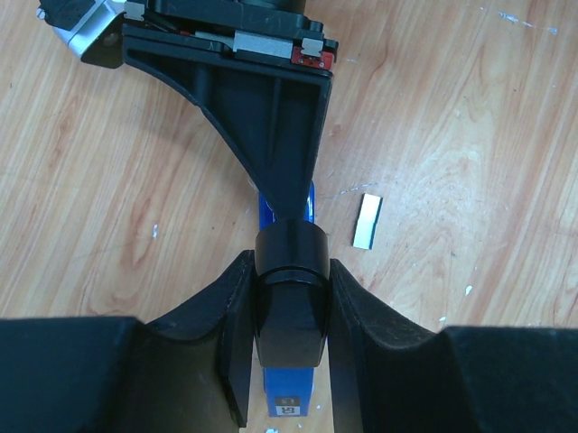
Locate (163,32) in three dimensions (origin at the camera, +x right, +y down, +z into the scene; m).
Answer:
(-0.060, -0.086, 0.160)

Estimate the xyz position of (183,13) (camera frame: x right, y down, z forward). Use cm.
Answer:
(-4.9, -9.2, 15.5)

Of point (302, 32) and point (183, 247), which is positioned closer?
point (302, 32)

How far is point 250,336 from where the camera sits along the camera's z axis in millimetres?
109

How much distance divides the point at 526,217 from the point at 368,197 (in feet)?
0.359

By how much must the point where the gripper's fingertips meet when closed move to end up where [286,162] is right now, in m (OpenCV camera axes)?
(-0.003, -0.048, 0.034)

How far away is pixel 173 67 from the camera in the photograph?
169 millimetres

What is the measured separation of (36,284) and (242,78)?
8.22 inches

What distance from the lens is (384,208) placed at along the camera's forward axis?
24.2 centimetres

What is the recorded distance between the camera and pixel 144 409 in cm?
4.3

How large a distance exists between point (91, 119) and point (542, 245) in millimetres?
327

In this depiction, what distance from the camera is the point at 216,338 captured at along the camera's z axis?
0.067 m

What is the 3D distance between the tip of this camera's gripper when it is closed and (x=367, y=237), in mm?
104

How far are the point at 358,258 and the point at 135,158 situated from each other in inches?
6.73

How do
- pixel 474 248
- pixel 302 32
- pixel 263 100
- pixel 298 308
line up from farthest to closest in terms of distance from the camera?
1. pixel 474 248
2. pixel 263 100
3. pixel 302 32
4. pixel 298 308

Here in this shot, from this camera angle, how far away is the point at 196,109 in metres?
0.248

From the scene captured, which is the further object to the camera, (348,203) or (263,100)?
(348,203)

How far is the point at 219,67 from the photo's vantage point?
16.5cm

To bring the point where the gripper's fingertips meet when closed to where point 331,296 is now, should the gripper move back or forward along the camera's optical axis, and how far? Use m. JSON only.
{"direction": "back", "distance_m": 0.038}

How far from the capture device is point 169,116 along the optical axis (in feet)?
0.814

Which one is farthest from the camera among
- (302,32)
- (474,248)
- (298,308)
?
(474,248)

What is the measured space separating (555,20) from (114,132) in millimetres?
319

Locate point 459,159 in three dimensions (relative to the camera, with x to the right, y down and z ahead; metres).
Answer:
(0.113, -0.042, 0.241)

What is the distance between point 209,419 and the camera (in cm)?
6.9

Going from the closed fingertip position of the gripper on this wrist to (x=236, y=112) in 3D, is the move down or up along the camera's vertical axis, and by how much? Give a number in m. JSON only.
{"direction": "up", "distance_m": 0.073}

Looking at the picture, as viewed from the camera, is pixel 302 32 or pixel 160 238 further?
pixel 160 238

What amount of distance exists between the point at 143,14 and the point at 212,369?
0.514ft
